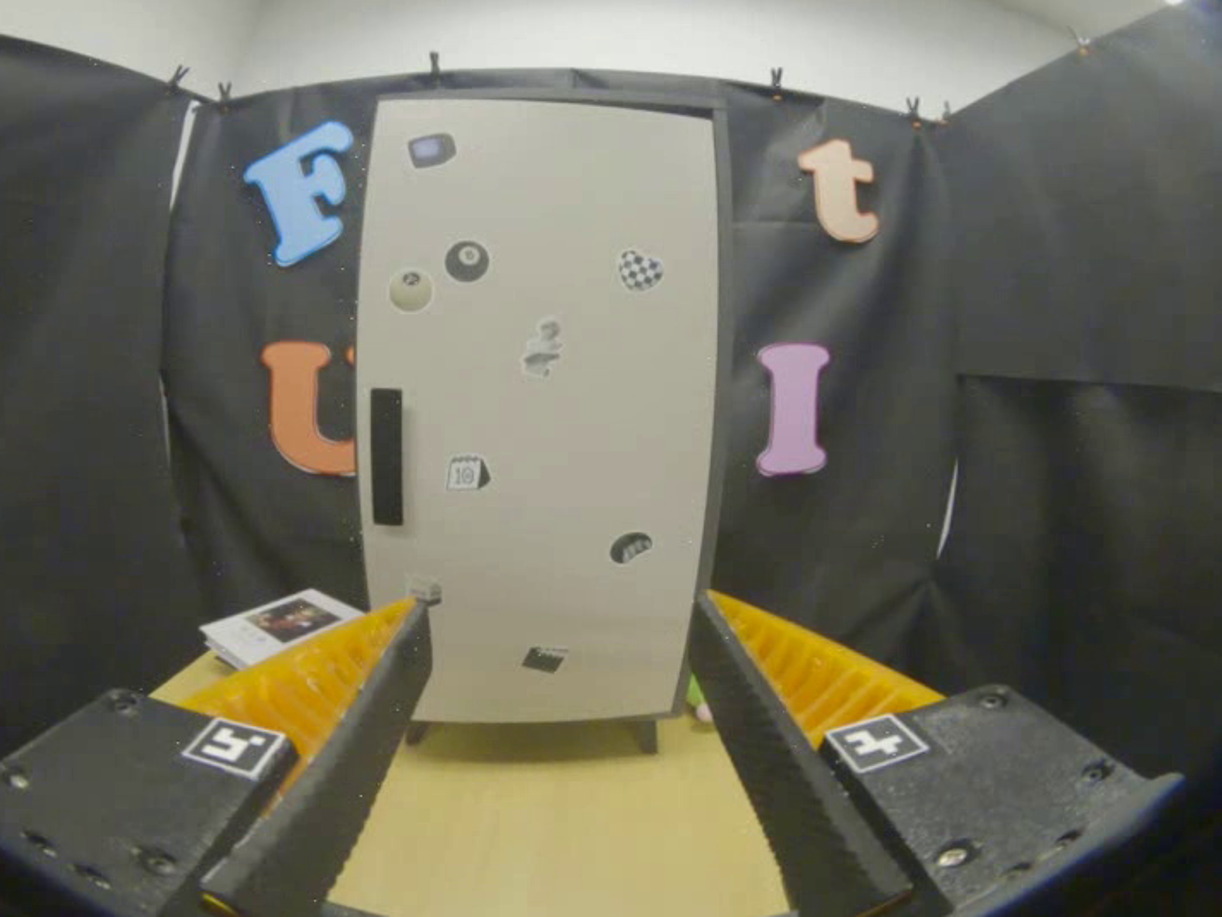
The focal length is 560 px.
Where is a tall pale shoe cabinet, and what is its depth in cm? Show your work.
Pixel: (546, 402)
Edges: (354, 404), (716, 404)
Size in pixels = 716 - 354 = 362 px
Real size ≈ 37.2 cm
Depth = focal length · real size / size in pixels = 560 · 37.2 / 362 = 57.5 cm
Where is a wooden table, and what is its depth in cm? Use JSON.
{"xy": [546, 814], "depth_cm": 50.8}
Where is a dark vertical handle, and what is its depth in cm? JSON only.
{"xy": [385, 457], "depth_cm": 56.0}
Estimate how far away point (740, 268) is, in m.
1.074
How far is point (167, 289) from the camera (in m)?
1.054
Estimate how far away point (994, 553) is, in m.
0.889
